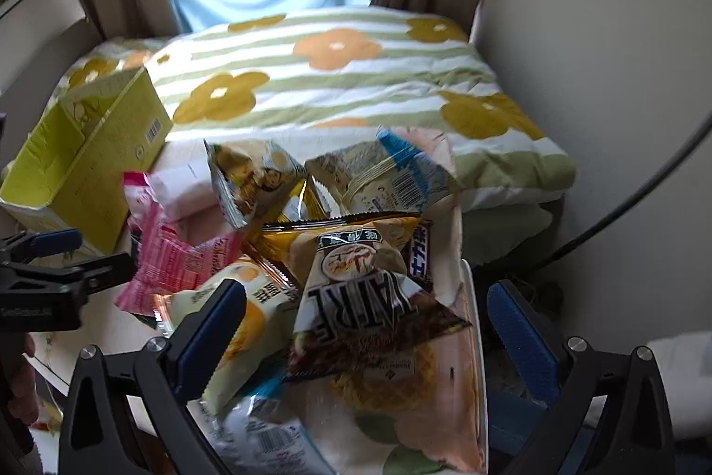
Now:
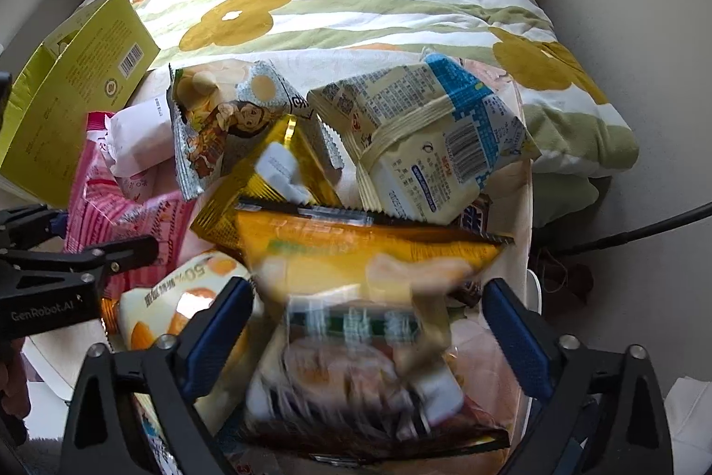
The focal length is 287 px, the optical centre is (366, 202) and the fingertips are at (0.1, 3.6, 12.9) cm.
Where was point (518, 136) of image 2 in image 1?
[443, 177]
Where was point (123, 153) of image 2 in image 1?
[168, 203]
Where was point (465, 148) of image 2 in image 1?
[406, 187]
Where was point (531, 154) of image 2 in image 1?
[457, 187]
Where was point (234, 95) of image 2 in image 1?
[262, 164]
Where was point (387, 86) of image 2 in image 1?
[355, 154]
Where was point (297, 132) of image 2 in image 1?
[308, 189]
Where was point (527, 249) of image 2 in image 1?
[458, 247]
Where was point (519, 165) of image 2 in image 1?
[451, 197]
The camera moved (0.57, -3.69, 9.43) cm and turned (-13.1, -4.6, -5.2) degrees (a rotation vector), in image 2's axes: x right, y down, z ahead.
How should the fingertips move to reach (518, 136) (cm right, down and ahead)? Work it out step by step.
Same point in image 1: (443, 177)
Lens distortion: too large to triangulate
Depth by eye ≈ 15.6 cm
Right of the camera ≈ 9.4 cm
Down from the camera ≈ -4.1 cm
From the fingertips = (right, down, depth) - fingertips = (9.4, -4.1, 15.6) - (0.1, 3.6, 12.9) = (9.3, -7.7, 2.7) cm
Would the fingertips close on that exact spot? no
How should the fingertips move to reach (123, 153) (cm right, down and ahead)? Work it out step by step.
Same point in image 1: (168, 203)
Lens distortion: too large to triangulate
Depth by eye ≈ 15.9 cm
Right of the camera ≈ -18.7 cm
Down from the camera ≈ -3.8 cm
From the fingertips = (right, down, depth) - fingertips = (-18.7, -3.8, 15.9) - (0.1, 3.6, 12.9) = (-18.8, -7.4, 3.0) cm
Would the fingertips close on that exact spot? no
